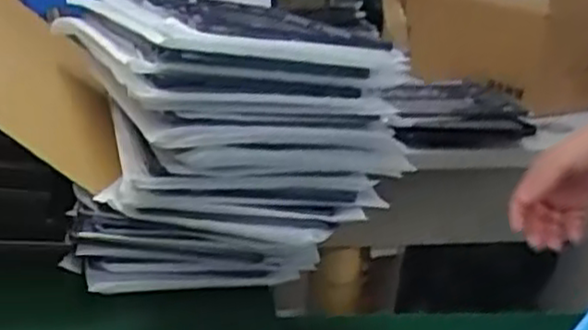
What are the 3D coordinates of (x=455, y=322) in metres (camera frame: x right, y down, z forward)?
(0.231, 0.231, 1.087)

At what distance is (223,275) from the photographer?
2.112ft

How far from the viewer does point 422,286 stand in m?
1.255

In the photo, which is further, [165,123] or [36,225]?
[36,225]

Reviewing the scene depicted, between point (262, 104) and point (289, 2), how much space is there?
1.745m

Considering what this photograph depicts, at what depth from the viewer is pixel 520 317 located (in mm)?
1105

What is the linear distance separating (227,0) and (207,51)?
1.015 feet

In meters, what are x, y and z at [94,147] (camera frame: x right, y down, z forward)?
(-0.245, -0.022, 0.874)

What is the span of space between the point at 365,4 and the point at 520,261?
4.339ft

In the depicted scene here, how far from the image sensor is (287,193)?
581 mm

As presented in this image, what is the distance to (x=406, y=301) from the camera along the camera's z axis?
1.271 metres

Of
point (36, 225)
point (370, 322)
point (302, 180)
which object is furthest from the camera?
point (370, 322)

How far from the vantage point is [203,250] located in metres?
0.609

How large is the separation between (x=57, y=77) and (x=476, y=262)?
2.574 feet

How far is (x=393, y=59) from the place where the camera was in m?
0.585

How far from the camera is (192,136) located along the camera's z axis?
52.1 cm

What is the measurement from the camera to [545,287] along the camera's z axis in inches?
50.79

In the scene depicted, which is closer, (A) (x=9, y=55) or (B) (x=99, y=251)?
(B) (x=99, y=251)

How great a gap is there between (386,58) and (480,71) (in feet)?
2.087

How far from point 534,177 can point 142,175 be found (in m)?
0.447

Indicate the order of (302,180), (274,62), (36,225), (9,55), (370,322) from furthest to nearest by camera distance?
(370,322) > (9,55) > (36,225) > (302,180) > (274,62)

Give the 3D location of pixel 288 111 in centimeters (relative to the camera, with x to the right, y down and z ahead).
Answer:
(-0.5, -3.8, 53.9)

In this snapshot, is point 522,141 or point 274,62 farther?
point 522,141
